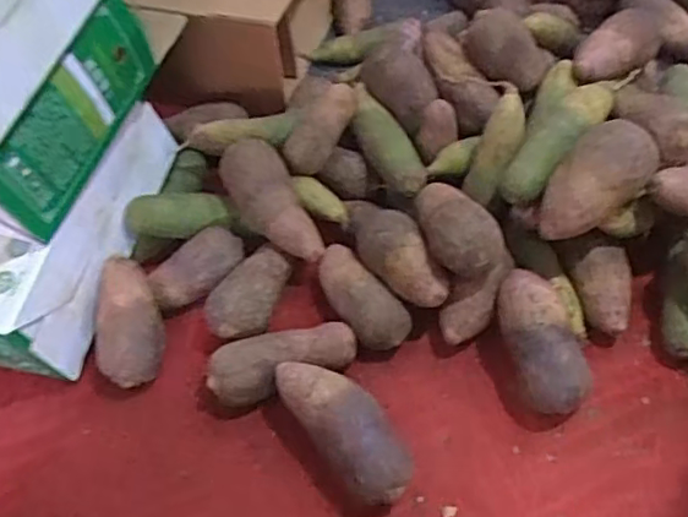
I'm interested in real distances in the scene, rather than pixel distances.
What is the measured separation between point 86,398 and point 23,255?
0.184 m

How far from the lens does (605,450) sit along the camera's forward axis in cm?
73.0

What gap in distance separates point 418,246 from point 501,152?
0.153 m

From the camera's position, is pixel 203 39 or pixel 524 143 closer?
pixel 524 143

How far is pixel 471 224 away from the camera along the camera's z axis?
73.3 centimetres

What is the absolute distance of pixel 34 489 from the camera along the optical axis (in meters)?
0.728

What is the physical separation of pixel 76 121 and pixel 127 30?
0.133 m

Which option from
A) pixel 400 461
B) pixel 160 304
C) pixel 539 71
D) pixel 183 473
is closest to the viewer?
pixel 400 461

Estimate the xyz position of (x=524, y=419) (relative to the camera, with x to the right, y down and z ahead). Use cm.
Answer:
(19.8, 17.7, 76.1)

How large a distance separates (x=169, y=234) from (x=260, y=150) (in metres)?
0.161

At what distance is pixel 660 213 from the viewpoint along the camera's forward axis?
2.745 ft

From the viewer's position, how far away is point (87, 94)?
29.50 inches

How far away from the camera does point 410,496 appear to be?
0.715 meters

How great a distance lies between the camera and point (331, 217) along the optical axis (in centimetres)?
89.5

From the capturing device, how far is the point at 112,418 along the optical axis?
0.793m

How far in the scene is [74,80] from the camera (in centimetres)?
71.7

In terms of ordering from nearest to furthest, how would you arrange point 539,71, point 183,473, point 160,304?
point 183,473 < point 160,304 < point 539,71

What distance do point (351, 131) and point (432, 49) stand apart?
15.6 cm

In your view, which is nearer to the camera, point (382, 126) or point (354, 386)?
point (354, 386)

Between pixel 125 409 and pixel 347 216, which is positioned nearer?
pixel 125 409

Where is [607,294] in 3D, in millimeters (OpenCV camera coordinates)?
(301, 41, 790)

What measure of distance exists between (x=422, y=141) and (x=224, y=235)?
11.00 inches

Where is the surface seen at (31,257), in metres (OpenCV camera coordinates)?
(-0.336, -0.001, 0.745)
